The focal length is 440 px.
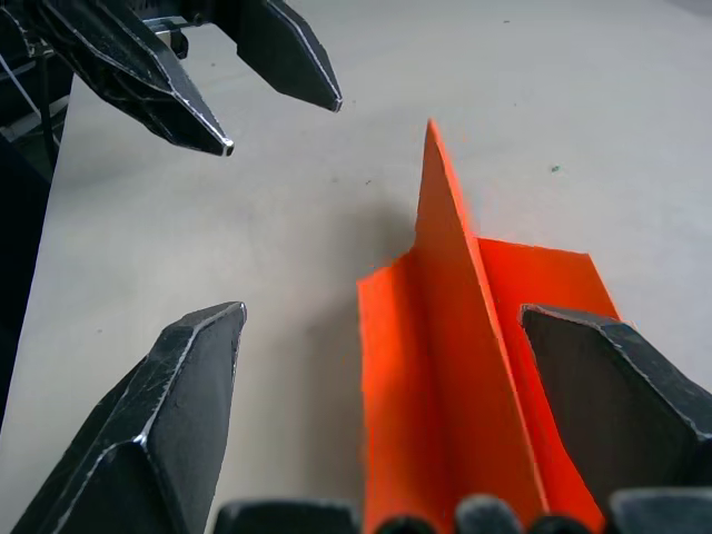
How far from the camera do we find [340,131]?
237 mm

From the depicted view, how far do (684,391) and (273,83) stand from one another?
0.17 metres

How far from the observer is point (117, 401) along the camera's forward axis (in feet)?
0.21

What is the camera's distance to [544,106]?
22.9cm

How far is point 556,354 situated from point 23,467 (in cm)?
16.8

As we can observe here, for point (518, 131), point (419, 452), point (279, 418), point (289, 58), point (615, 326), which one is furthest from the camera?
point (518, 131)

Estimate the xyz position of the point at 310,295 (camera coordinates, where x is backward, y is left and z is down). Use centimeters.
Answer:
(-17.4, 1.8, 1.2)

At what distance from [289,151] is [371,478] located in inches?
6.69

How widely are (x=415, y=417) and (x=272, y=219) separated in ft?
0.38

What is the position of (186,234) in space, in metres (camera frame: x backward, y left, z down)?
(-0.202, 0.079, -0.014)

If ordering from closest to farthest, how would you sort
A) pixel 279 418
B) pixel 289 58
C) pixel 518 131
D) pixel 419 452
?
pixel 419 452
pixel 279 418
pixel 289 58
pixel 518 131

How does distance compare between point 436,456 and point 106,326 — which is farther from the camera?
point 106,326

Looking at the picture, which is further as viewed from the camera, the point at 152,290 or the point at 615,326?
the point at 152,290

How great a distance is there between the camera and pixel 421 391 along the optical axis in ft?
0.43

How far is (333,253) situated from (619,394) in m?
0.13

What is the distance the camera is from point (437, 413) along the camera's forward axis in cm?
13.0

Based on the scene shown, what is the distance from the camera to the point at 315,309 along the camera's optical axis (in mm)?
169

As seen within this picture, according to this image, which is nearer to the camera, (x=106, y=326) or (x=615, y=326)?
(x=615, y=326)

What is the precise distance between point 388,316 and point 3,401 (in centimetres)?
14.5

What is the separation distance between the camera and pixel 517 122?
22.4cm

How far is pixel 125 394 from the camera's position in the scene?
0.06 meters

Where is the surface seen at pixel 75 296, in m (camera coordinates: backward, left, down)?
(-0.184, 0.121, 0.014)

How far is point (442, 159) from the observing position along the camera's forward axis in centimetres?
14.1
